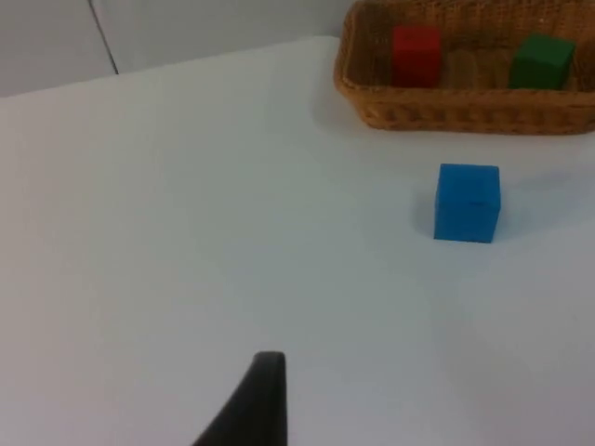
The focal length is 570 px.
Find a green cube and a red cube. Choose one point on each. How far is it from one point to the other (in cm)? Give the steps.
Green cube: pixel (542, 60), depth ≈ 56.6 cm
Red cube: pixel (416, 44), depth ≈ 60.3 cm
Gap in the image plane ≈ 12.0 cm
Depth gap = 60.3 − 56.6 = 3.7 cm
Distance = √(gap in the image plane² + depth gap²) = √(12.0² + 3.7²) = 12.6 cm
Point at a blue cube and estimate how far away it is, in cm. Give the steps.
Position in the image: (468, 195)
Opposite edges: (465, 241), (470, 165)
Apparent size = √((470 − 465)² + (241 − 165)²) = 76 px
Actual size ≈ 6.6 cm
Depth = focal length × actual size / apparent size = 570 × 6.6 / 76 = 49.5 cm
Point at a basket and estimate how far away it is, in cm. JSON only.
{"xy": [484, 32], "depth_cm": 66.6}
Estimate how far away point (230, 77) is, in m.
0.699
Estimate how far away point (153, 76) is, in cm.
71.1
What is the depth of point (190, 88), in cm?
68.9
